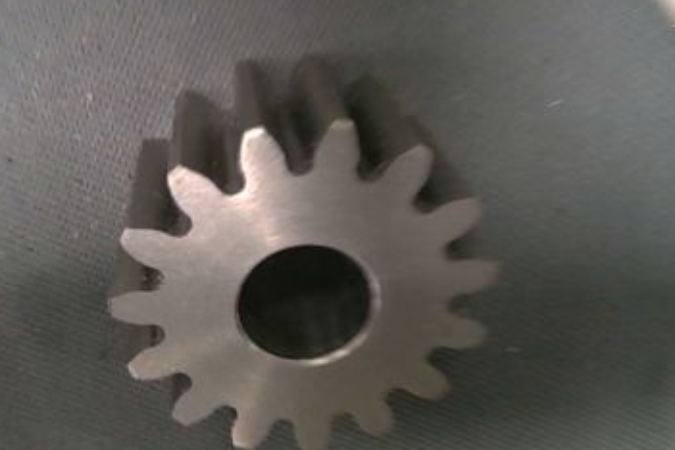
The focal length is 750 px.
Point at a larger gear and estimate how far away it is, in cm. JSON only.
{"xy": [297, 275], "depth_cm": 9.4}
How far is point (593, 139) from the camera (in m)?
0.11
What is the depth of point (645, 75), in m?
0.10
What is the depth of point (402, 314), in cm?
8.5
